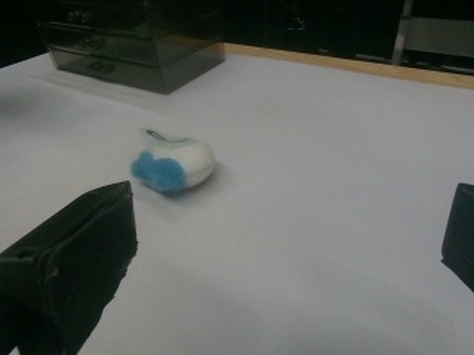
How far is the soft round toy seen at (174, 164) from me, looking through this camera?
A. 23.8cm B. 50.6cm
A.
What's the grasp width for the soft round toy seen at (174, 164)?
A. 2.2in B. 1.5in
A.
